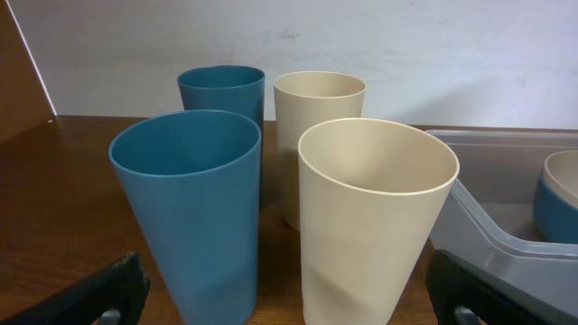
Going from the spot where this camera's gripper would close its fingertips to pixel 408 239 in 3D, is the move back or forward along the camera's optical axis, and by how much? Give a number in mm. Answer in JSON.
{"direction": "forward", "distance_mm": 53}

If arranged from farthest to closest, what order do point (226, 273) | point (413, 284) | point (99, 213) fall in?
point (99, 213) → point (413, 284) → point (226, 273)

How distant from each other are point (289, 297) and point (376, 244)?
159 millimetres

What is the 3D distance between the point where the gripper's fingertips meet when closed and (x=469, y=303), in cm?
5.2

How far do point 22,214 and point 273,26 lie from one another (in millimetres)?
484

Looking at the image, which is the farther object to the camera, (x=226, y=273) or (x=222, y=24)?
(x=222, y=24)

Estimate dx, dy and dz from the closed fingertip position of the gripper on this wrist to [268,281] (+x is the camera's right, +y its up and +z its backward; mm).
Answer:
(-20, -83, -195)

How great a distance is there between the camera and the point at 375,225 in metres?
0.141

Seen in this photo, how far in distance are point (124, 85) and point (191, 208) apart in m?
0.597

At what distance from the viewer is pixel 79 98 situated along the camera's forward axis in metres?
0.657

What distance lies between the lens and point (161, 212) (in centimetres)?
15.9

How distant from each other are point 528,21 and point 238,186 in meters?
0.628

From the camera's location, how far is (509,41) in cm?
53.3

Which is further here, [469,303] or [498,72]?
[498,72]

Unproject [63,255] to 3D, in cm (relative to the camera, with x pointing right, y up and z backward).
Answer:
(-24.6, -10.0, -31.5)

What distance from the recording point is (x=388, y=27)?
0.538m

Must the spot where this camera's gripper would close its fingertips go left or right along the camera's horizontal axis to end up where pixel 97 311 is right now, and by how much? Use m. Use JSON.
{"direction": "left", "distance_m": 0.046}

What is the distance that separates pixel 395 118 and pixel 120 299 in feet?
2.054

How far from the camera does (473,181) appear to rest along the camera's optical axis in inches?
14.42

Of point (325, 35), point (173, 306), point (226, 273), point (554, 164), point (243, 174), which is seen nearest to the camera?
point (243, 174)

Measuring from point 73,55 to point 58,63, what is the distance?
45 millimetres

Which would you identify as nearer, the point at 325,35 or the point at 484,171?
the point at 484,171

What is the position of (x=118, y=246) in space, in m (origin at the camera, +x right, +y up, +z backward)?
(-0.191, -0.093, -0.325)

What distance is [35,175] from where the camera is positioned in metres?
0.448

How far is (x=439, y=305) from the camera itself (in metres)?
0.088

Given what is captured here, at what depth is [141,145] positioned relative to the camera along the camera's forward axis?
0.196m

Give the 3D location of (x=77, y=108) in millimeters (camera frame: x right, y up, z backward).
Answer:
(-491, 126, -671)
